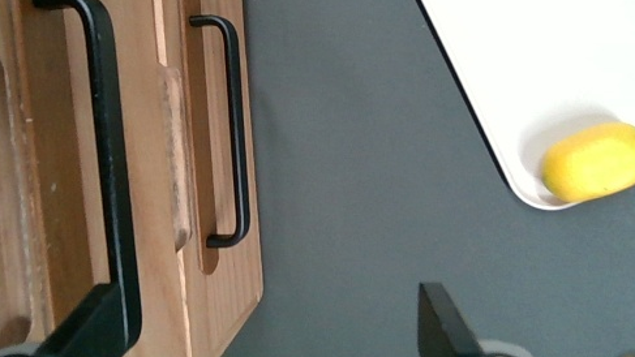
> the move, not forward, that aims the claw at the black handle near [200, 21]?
Left by 0.059 m, up by 0.097 m.
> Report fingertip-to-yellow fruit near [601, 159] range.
0.330 m.
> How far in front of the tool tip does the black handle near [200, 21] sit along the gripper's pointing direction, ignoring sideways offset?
0.211 m.
